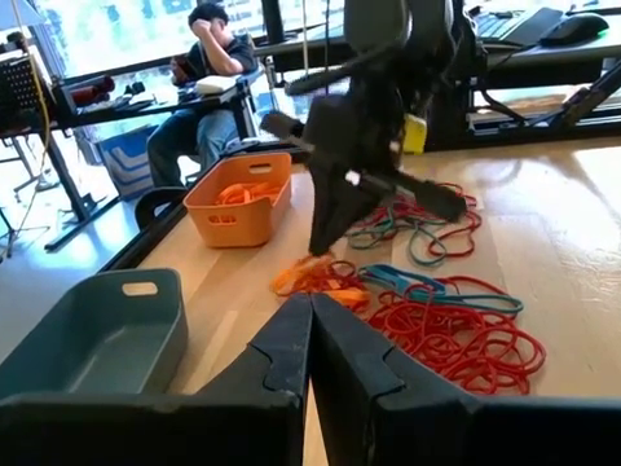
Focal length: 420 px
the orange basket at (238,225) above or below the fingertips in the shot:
above
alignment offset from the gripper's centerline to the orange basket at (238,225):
left 5 centimeters / down 9 centimeters
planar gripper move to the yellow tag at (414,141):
right 10 centimeters / up 1 centimeter
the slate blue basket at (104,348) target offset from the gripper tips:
left 16 centimeters / down 16 centimeters / forward 21 centimeters
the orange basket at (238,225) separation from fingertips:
36 centimeters
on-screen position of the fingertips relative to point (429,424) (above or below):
above
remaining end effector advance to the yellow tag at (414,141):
24 centimeters
